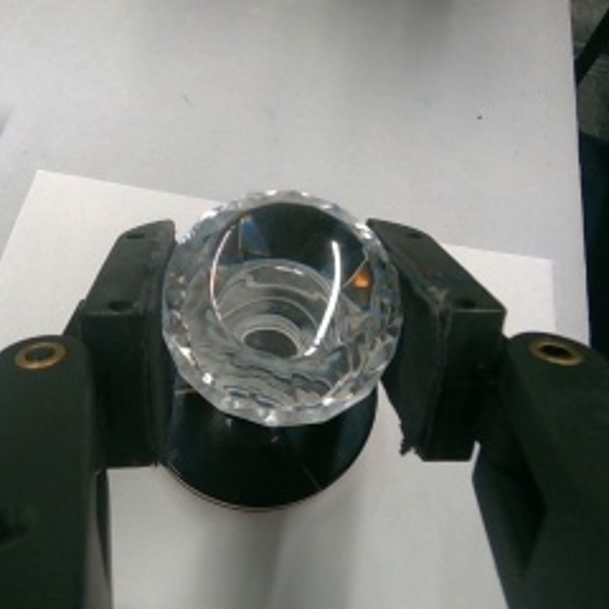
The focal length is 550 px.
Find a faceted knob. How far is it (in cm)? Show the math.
Pixel: (280, 285)
Endpoints: (281, 191), (281, 425)
Span in the image = 425 - 191 = 234 px
Actual span ~ 4.2 cm
Distance = focal length * actual span / span in the image = 550 * 4.2 / 234 = 9.9 cm
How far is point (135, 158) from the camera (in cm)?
16.2
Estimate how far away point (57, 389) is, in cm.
7.1
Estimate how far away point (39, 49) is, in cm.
17.6
